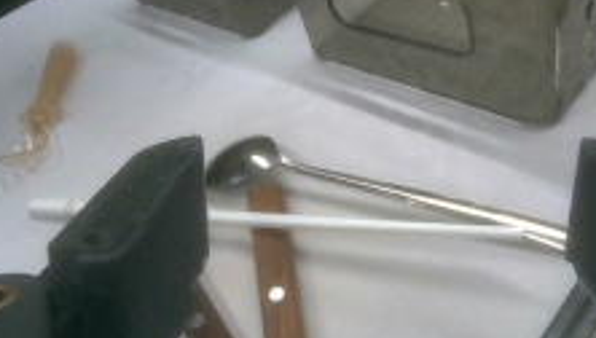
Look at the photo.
Which sits closer to the camera, the spot at pixel <138, 97> or the spot at pixel <71, 333>, in this frame?
The spot at pixel <71, 333>.

Which sits closer to the camera, the spot at pixel <575, 336> or the spot at pixel <296, 223>, in this frame?
The spot at pixel <575, 336>.

What's the depth of the spot at pixel <414, 127> in this frame?
~27.6 cm.

How far is the spot at pixel <500, 164> from the spot at pixel <71, 333>?
~20.8 cm.

For this image, is the spot at pixel <500, 164> less than 60 cm away from the camera? Yes or no?
Yes.

What's the depth to the spot at pixel <417, 135>?
~27.1 cm.

Distance from the spot at pixel <575, 336> to the spot at pixel <138, 97>?
~28.1 cm.

Now find how far the spot at pixel <296, 223> is from the spot at pixel <417, 135>.
~7.4 cm.

